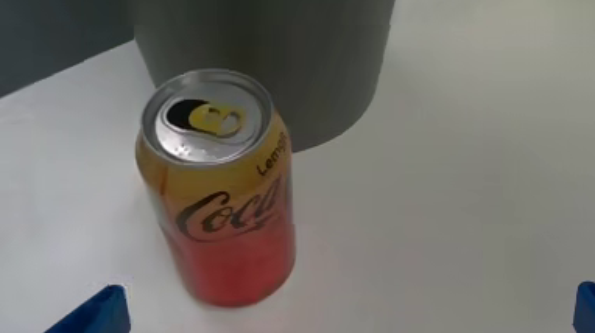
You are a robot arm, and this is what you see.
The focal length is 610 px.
To fit around the can located at column 217, row 167, the fingers should spread 6.0 cm.
The depth of the can located at column 217, row 167 is 24.0 cm.
